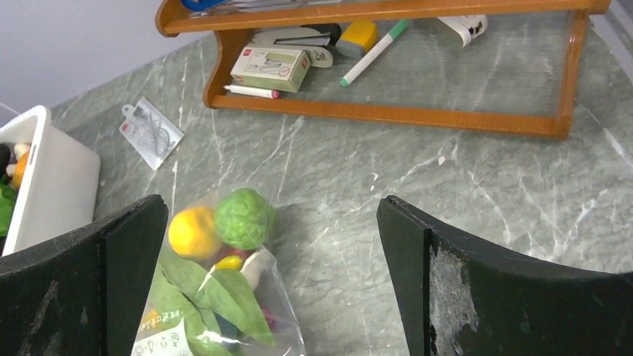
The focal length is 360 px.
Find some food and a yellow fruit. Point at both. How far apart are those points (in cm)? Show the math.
Food: pixel (244, 214), depth ≈ 41.8 cm
Yellow fruit: pixel (195, 243), depth ≈ 43.9 cm
Gap in the image plane ≈ 7.3 cm
Depth gap = 43.9 - 41.8 = 2.1 cm
Total distance = sqrt(gap in the image plane^2 + depth gap^2) = sqrt(7.3^2 + 2.1^2) = 7.6 cm
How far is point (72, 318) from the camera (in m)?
0.084
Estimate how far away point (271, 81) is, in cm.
53.4
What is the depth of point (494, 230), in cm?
37.1
